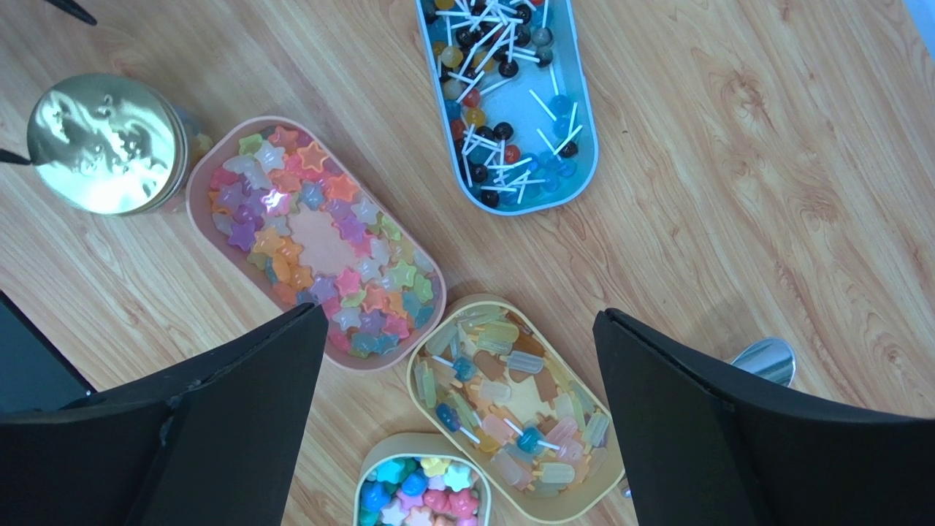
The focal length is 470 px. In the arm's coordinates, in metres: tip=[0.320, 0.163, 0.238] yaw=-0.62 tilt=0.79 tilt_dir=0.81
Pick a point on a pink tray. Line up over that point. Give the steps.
Pink tray: pixel (313, 232)
Spot straight below the gripper: (427, 256)
Gap right in the image ≈ -0.086 m
Gap up in the image ≈ 0.019 m
Image right, in the arm's axes = (cos(yaw), sin(yaw)) = (cos(-0.62), sin(-0.62)) = (0.814, -0.581)
Image up, in the arm's axes = (-sin(yaw), cos(yaw)) = (0.581, 0.814)
Move = gap right × image right + gap up × image up = -0.086 × (0.814, -0.581) + 0.019 × (0.581, 0.814) = (-0.059, 0.065) m
Goal = tip + move = (0.320, 0.163) + (-0.059, 0.065) = (0.261, 0.228) m
Length of the move = √((-0.059)² + 0.065²) = 0.088 m
Lined up before the move (within 0.02 m)? 0.088 ≥ 0.02, so no
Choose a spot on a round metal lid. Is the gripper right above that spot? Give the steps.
Round metal lid: pixel (98, 132)
Spot straight below the gripper: (427, 256)
Gap right in the image ≈ -0.194 m
Gap up in the image ≈ 0.083 m
Image right, in the arm's axes = (cos(yaw), sin(yaw)) = (cos(-0.62), sin(-0.62)) = (0.814, -0.581)
Image up, in the arm's axes = (-sin(yaw), cos(yaw)) = (0.581, 0.814)
Move = gap right × image right + gap up × image up = -0.194 × (0.814, -0.581) + 0.083 × (0.581, 0.814) = (-0.110, 0.180) m
Goal = tip + move = (0.320, 0.163) + (-0.110, 0.180) = (0.210, 0.343) m
Length of the move = √((-0.110)² + 0.180²) = 0.211 m
Lined up (within 0.02 m)? 0.211 ≥ 0.02, so no
